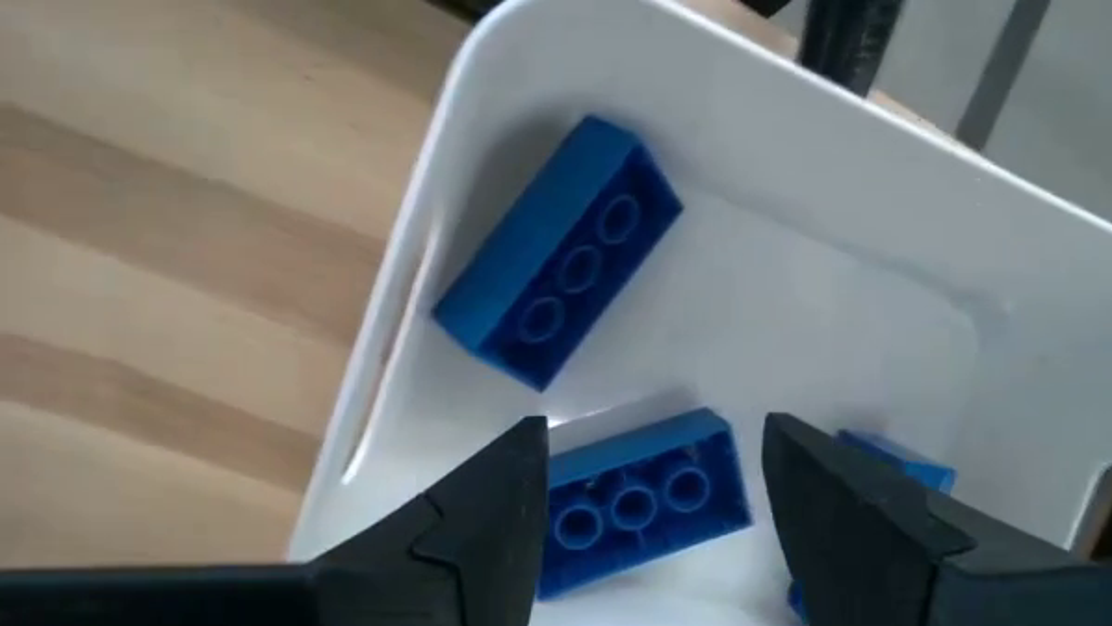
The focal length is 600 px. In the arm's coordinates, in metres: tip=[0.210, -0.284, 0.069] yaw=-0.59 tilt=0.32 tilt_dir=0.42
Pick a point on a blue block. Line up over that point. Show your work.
Blue block: at (591, 214)
Where the gripper would land: (592, 371)
Error right in the picture ≈ -0.006 m
Error up in the picture ≈ 0.044 m
Picture right, in the arm's axes = (cos(yaw), sin(yaw)) = (cos(-0.59), sin(-0.59)) = (0.831, -0.556)
Picture up, in the arm's axes = (-sin(yaw), cos(yaw)) = (0.556, 0.831)
Move = error right × picture right + error up × picture up = -0.006 × (0.831, -0.556) + 0.044 × (0.556, 0.831) = (0.019, 0.040) m
Goal = tip + move = (0.210, -0.284) + (0.019, 0.040) = (0.229, -0.244) m
Distance to move = √(0.019² + 0.040²) = 0.044 m
Lined up to begin with (within 0.02 m)? 0.044 ≥ 0.02, so no
